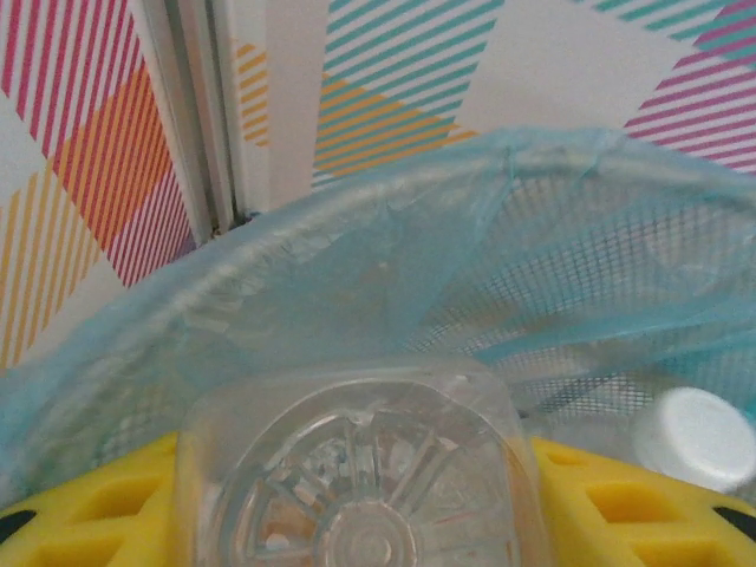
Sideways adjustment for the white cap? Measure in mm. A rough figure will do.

I'd say 101 millimetres right.

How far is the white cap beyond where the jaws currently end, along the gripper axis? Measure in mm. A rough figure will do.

The white cap is 42 millimetres ahead.

